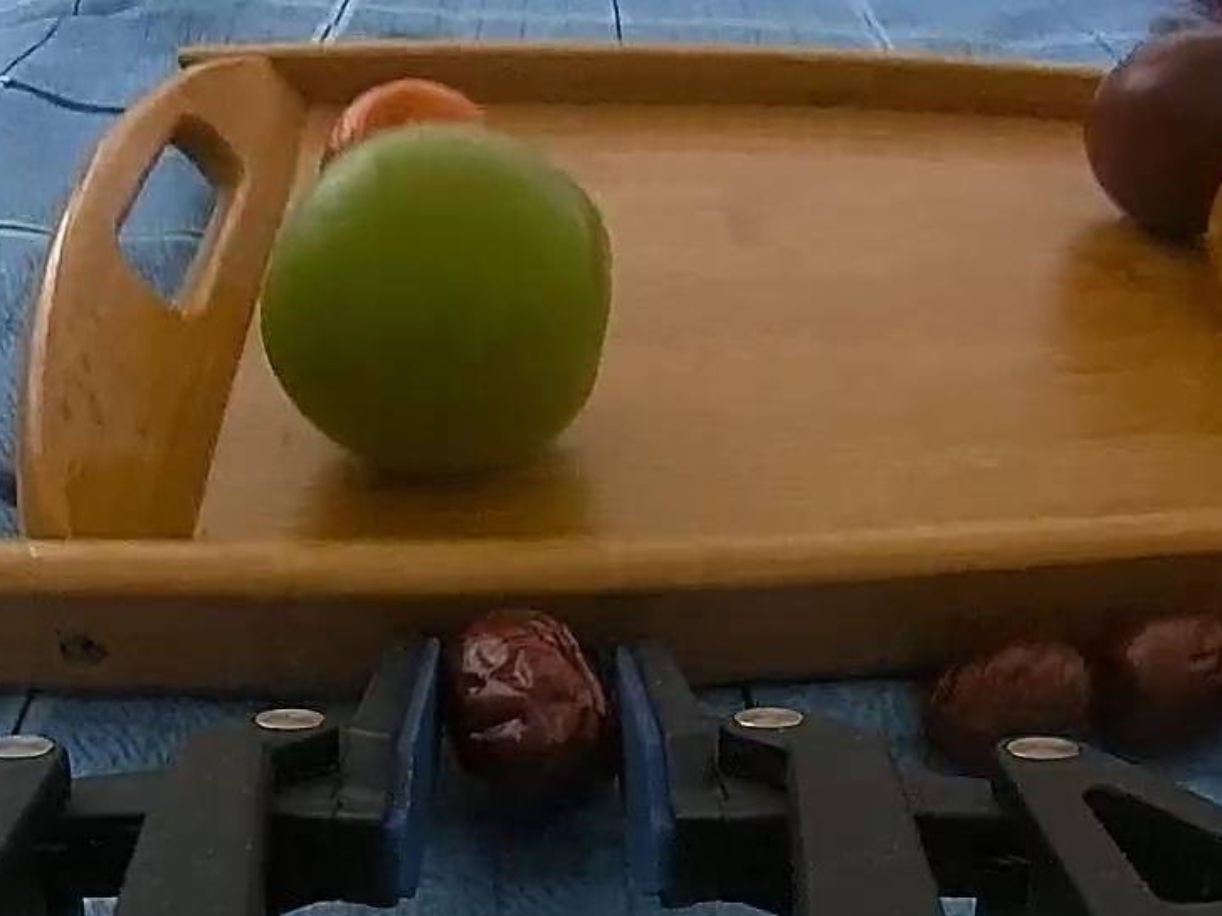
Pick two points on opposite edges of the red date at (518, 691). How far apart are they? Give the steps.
Real size ≈ 2.5 cm
Endpoints: (491, 615), (560, 804)
Size in pixels = √((560 - 491)² + (804 - 615)²) = 201 px
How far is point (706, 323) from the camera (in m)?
0.27
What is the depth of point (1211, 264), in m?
0.30
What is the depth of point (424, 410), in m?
0.20
